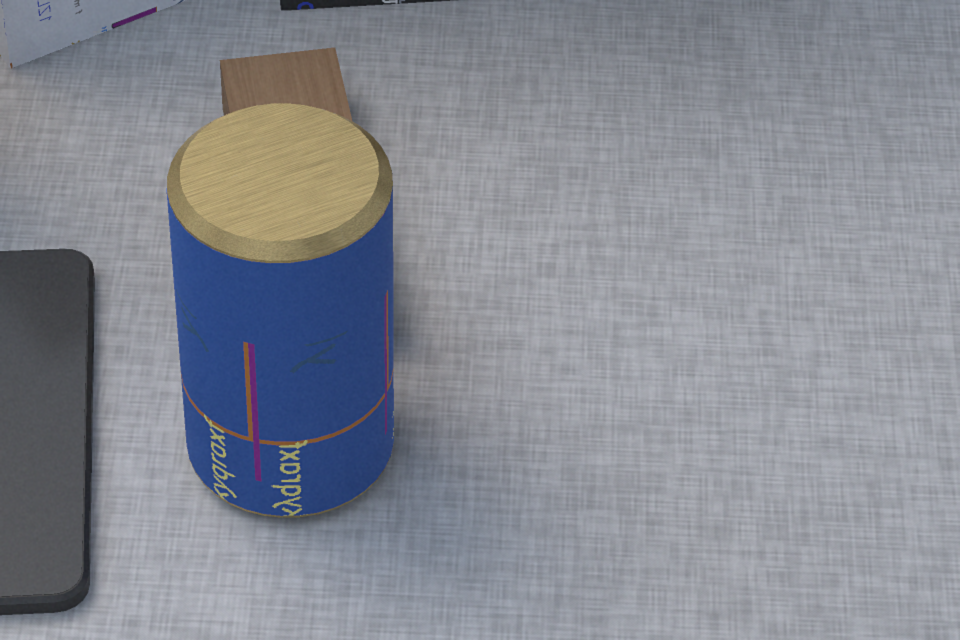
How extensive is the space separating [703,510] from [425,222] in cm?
15.6

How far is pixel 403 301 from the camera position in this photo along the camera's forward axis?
1025 millimetres

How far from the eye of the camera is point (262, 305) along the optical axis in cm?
88.5

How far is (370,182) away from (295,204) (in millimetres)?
23

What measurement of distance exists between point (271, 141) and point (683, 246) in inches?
7.78

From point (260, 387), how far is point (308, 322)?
3.1cm

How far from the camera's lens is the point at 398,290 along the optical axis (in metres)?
1.03

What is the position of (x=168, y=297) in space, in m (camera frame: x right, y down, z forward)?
(-0.104, -0.008, 1.024)

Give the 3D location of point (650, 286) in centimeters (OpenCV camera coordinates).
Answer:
(5.7, -1.1, 103.2)

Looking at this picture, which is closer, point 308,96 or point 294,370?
point 294,370

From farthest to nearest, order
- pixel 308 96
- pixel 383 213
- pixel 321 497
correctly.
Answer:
1. pixel 308 96
2. pixel 321 497
3. pixel 383 213

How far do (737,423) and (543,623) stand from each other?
4.11 inches

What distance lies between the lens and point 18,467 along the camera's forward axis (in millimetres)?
961

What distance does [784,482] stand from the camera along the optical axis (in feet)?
3.19

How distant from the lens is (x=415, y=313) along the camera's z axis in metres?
1.02

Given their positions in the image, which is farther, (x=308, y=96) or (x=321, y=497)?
(x=308, y=96)

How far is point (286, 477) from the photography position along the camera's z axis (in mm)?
940

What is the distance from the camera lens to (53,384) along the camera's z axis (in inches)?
38.78

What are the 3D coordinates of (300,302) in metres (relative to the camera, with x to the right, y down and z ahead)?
(-0.052, -0.005, 0.885)

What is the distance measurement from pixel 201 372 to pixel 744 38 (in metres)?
0.29

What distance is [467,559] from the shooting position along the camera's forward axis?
949mm

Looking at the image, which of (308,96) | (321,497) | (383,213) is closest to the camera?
(383,213)

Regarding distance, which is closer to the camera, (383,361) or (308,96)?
(383,361)
